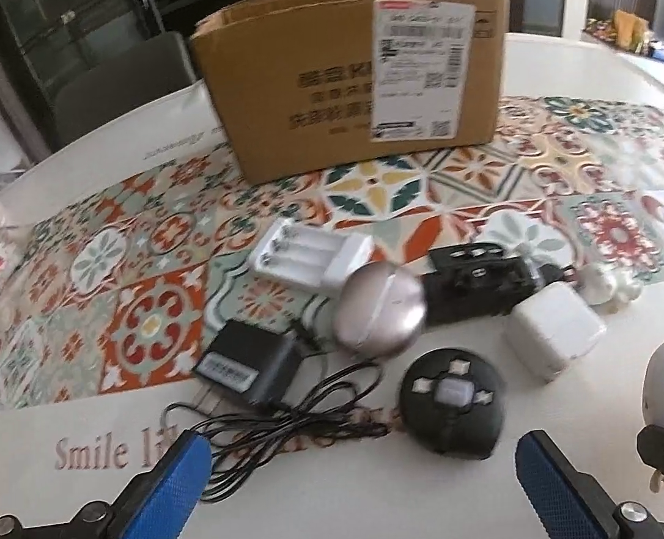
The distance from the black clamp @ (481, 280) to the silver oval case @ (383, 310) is 5.9 centimetres.
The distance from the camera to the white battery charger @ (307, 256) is 26.1 centimetres.
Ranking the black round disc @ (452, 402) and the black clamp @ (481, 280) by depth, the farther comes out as the black clamp.
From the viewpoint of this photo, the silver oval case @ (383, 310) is 19.8 centimetres away.
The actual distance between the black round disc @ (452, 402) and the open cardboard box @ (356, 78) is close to 23.9 centimetres.
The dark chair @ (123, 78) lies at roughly 63.9 centimetres from the camera.
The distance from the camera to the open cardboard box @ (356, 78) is 26.6 centimetres.
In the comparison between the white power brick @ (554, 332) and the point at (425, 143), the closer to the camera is the white power brick @ (554, 332).
